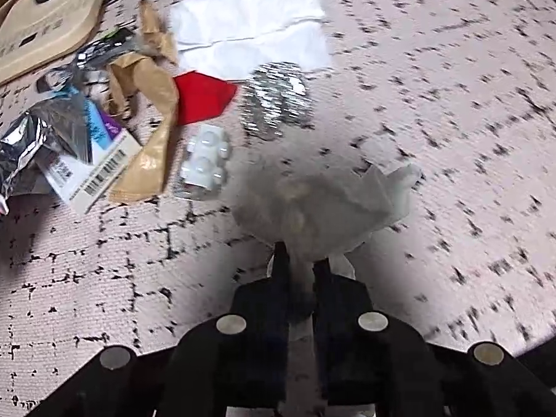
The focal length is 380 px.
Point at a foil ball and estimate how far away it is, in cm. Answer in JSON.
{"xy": [278, 101], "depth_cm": 22.5}
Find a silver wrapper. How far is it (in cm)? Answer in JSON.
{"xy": [31, 144], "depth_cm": 19.2}
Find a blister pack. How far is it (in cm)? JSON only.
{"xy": [207, 162], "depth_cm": 21.1}
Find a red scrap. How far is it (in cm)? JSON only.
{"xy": [204, 98], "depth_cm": 25.0}
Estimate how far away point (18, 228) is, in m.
0.231
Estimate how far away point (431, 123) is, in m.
0.235
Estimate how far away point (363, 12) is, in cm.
30.6
